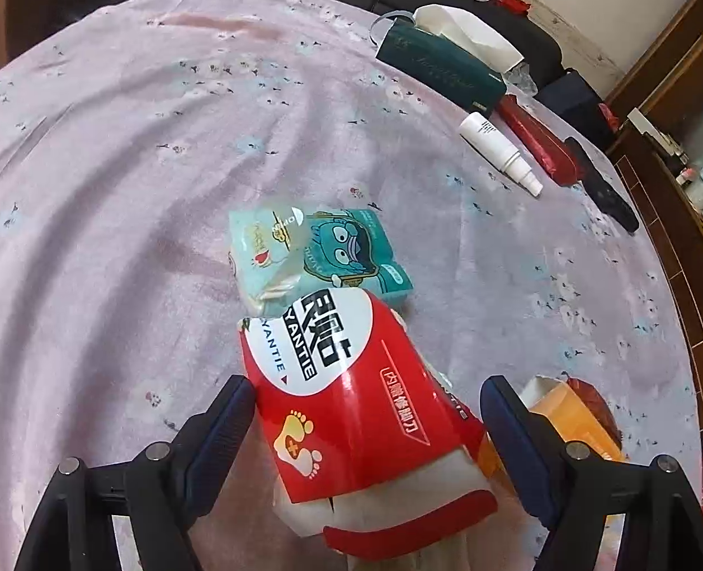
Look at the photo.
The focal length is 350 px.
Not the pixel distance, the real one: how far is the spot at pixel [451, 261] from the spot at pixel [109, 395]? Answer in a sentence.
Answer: The vector from the spot at pixel [451, 261] to the spot at pixel [109, 395] has a length of 19.2 cm.
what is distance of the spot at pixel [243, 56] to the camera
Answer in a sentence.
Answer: The distance between the camera and the spot at pixel [243, 56] comes out to 24.8 cm.
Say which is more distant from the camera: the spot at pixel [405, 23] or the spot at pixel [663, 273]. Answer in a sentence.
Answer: Measured from the camera, the farther of the spot at pixel [405, 23] and the spot at pixel [663, 273] is the spot at pixel [663, 273].
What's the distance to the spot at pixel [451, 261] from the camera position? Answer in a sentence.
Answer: The distance between the lens and the spot at pixel [451, 261] is 20.2 cm.
